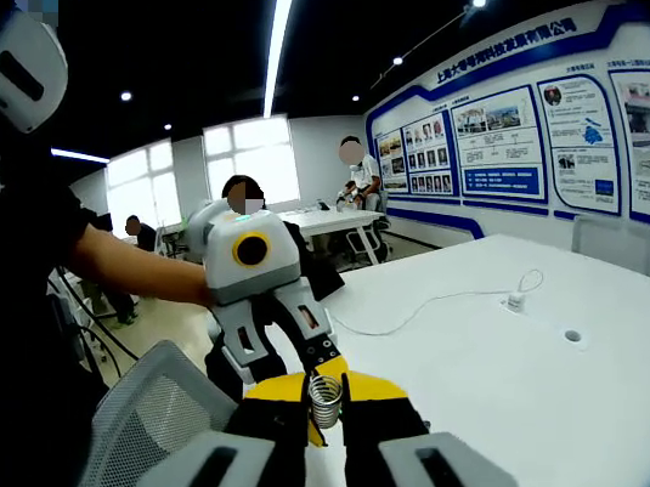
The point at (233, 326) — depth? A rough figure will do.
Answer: 0.2 m
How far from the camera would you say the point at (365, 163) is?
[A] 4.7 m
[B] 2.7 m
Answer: [B] 2.7 m
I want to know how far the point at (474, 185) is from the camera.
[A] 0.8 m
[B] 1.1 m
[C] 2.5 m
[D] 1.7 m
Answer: [C] 2.5 m
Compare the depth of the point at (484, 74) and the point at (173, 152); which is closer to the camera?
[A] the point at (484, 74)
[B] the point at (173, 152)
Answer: [A] the point at (484, 74)
